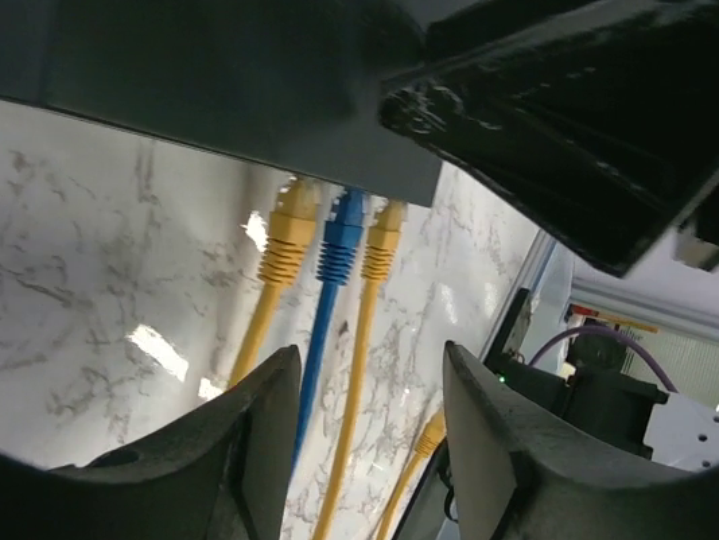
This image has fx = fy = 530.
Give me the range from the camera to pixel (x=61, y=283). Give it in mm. About 119 millimetres.
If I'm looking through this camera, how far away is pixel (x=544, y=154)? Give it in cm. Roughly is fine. About 13 centimetres.
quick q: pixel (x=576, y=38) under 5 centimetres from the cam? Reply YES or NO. NO.
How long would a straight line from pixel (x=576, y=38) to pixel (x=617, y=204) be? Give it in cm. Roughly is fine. About 4 centimetres.
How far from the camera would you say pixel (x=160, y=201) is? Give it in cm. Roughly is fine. About 14 centimetres.
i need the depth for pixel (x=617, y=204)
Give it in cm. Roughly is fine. About 13 centimetres.
